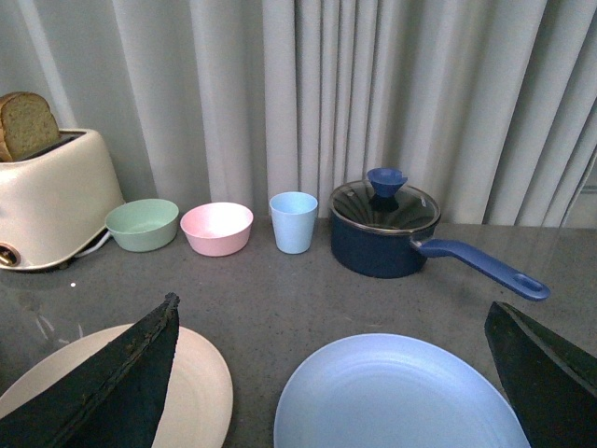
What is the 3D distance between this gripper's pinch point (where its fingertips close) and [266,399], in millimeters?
326

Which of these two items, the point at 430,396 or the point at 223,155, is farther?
the point at 223,155

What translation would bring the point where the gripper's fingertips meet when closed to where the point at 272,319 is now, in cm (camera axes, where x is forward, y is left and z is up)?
(37.9, 4.1, -9.5)

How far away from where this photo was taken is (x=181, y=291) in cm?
52.5

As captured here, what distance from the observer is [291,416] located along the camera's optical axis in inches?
13.58

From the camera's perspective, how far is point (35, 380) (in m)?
0.368

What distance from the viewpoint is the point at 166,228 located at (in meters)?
0.609

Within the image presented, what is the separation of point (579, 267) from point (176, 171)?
27.75 inches

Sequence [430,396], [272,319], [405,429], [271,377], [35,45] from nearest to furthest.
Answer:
1. [405,429]
2. [430,396]
3. [271,377]
4. [272,319]
5. [35,45]

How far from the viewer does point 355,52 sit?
21.53 inches

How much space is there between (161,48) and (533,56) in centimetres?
56.7

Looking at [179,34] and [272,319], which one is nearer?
[272,319]

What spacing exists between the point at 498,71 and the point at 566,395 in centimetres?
59.4

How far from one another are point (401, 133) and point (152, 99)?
426mm

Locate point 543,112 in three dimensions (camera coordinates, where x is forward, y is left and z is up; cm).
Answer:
(56.0, -37.2, 17.7)

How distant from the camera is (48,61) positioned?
58.6 centimetres

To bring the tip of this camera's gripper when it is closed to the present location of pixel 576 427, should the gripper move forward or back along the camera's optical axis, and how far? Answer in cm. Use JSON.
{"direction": "back", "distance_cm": 2.9}

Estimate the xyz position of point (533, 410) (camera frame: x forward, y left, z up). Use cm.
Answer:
(8.3, -5.3, -4.1)

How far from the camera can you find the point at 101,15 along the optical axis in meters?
0.573

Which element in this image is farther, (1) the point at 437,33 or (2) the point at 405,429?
(1) the point at 437,33

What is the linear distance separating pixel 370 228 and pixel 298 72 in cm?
27.2

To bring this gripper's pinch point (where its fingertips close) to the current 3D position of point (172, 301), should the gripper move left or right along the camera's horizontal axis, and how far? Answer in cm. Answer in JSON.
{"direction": "left", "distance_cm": 4.0}

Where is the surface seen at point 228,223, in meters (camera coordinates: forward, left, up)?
(0.660, 0.125, 0.009)

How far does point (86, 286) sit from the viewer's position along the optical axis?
0.534 m

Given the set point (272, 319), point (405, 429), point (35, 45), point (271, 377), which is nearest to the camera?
point (405, 429)

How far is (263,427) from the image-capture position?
35.7cm

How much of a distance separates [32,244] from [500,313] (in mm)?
612
